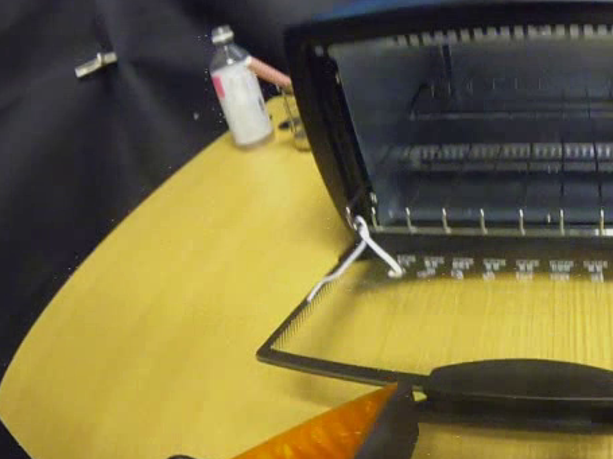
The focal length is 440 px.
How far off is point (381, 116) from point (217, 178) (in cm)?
33.9

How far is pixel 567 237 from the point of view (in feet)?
0.715

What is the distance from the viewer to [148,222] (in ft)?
1.913

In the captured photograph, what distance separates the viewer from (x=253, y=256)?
1.322ft

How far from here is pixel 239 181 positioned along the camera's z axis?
0.551 m

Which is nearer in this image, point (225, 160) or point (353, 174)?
point (353, 174)

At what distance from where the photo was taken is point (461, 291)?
0.273 m

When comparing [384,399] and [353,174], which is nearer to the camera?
[384,399]

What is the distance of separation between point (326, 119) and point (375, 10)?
7.9cm

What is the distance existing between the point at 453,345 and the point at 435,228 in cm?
8.3

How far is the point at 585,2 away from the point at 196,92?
2.743ft

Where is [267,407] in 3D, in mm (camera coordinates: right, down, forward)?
(-36, 124, 261)

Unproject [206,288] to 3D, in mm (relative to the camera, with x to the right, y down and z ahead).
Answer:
(-95, 59, 394)

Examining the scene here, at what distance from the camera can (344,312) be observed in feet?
0.988

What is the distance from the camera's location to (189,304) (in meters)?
0.386

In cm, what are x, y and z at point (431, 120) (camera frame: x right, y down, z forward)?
(10.0, -10.4, 34.7)

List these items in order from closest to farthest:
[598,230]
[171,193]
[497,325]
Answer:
[598,230]
[497,325]
[171,193]

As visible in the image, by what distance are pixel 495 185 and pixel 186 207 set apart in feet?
1.285

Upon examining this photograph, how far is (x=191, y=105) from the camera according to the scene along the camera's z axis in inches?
35.01

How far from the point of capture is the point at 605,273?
0.746ft

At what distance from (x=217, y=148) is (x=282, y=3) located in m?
0.322

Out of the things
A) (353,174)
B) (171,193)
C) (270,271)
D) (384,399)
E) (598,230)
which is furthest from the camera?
(171,193)

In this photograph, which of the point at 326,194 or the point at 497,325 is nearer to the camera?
the point at 497,325
